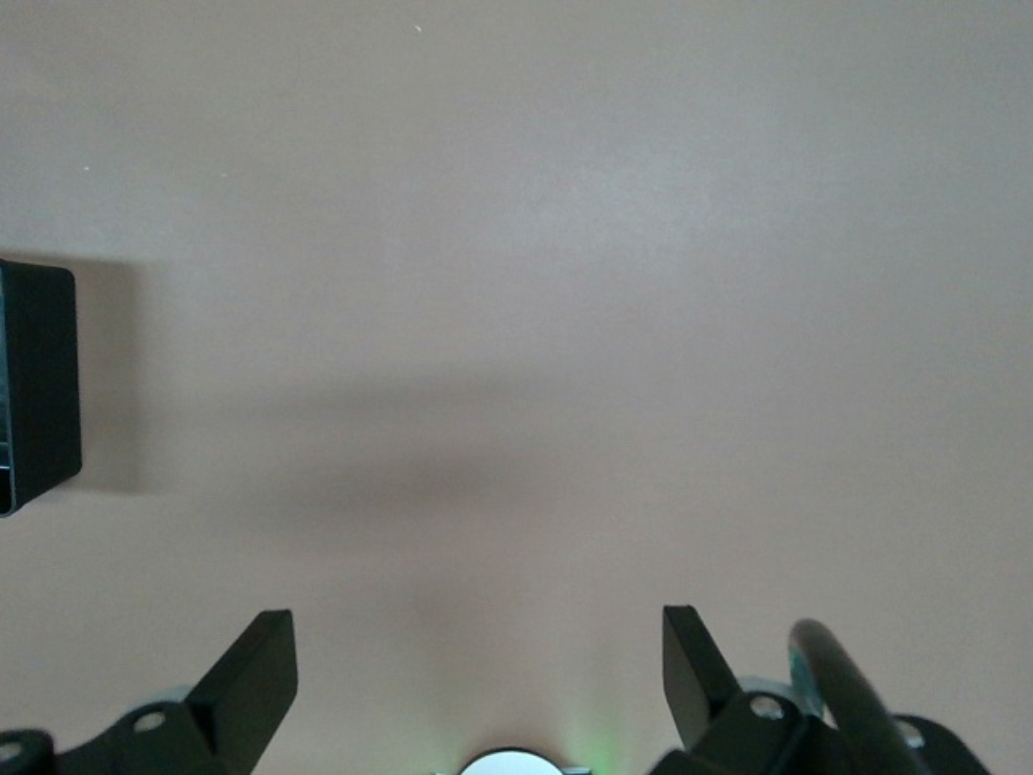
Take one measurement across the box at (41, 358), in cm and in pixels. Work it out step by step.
Physical span ≈ 22.0 cm
Edge pixels: (41, 265), (41, 494)
Span in the image = 494 - 265 = 229 px
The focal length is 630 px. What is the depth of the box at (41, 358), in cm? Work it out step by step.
Depth = focal length × physical span / span in the image = 630 × 22.0 / 229 = 60.5 cm
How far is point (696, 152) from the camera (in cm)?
60.2
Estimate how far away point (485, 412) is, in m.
0.655
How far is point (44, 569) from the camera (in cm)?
70.0
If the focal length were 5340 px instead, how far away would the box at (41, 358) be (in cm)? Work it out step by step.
Depth = focal length × physical span / span in the image = 5340 × 22.0 / 229 = 513.0 cm
